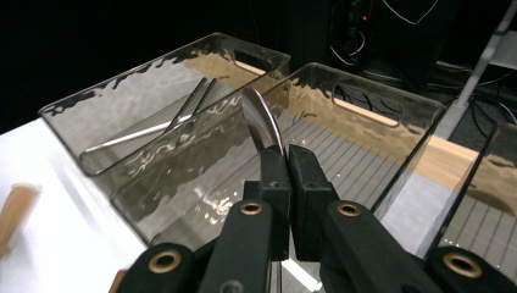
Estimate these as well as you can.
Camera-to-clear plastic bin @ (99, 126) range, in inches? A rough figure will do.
14
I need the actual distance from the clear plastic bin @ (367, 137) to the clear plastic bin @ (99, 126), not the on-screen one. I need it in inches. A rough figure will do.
13
